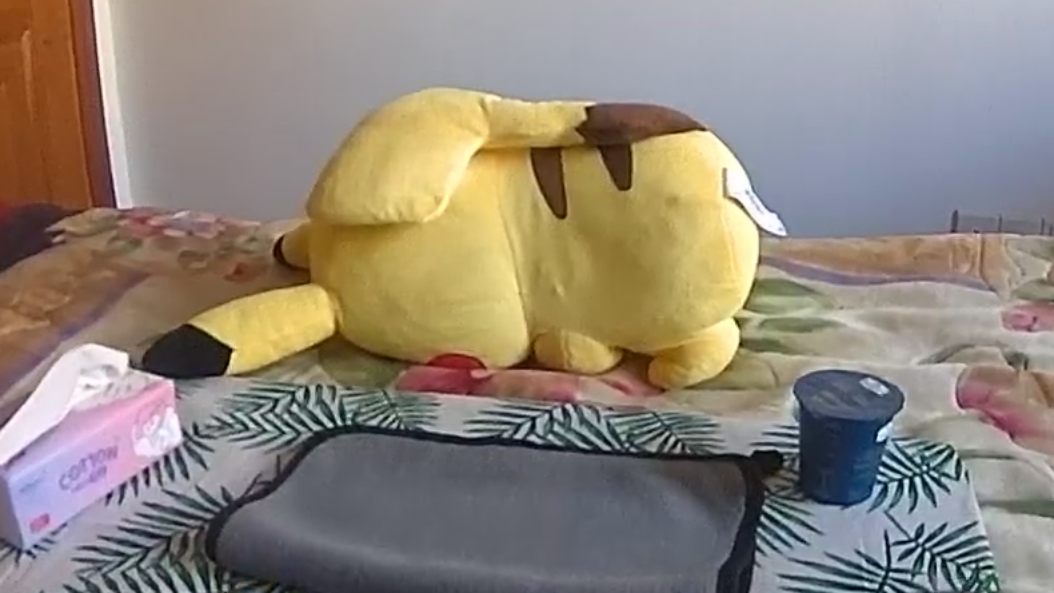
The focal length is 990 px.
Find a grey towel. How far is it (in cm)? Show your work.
Pixel: (542, 540)
Opposite edges: (220, 519), (753, 552)
Size in pixels = sqrt((753 - 220)^2 + (552 - 519)^2) = 534 px
Real size ≈ 29.8 cm
Depth = focal length * real size / size in pixels = 990 * 29.8 / 534 = 55.2 cm
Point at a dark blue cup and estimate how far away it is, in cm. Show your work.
Pixel: (846, 406)
Opposite edges: (849, 370), (849, 504)
Size in pixels = 504 - 370 = 134 px
Real size ≈ 8.3 cm
Depth = focal length * real size / size in pixels = 990 * 8.3 / 134 = 61.3 cm
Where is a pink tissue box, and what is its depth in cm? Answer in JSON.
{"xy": [106, 442], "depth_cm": 58.4}
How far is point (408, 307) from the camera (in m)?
0.793
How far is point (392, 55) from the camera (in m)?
1.817
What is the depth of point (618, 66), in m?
1.747
